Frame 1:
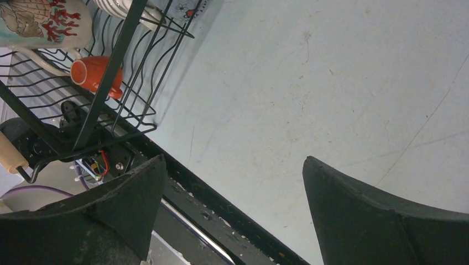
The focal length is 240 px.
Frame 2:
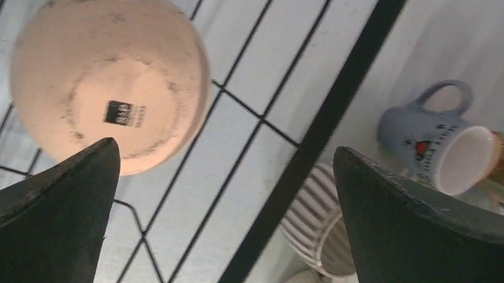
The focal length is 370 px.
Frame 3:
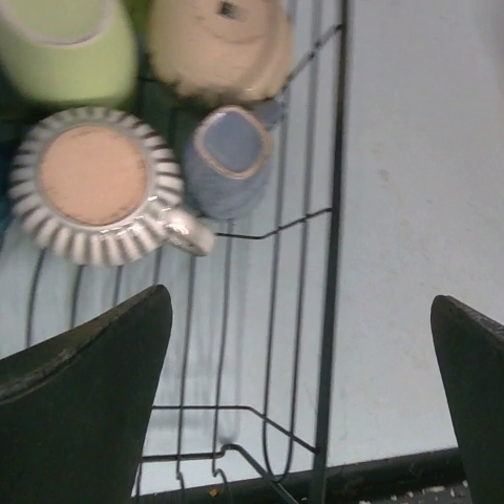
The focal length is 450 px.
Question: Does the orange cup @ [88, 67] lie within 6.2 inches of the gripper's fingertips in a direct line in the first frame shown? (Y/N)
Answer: N.

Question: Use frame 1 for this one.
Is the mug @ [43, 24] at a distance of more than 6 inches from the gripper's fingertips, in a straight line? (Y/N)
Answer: Y.

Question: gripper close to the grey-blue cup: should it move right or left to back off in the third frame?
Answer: right

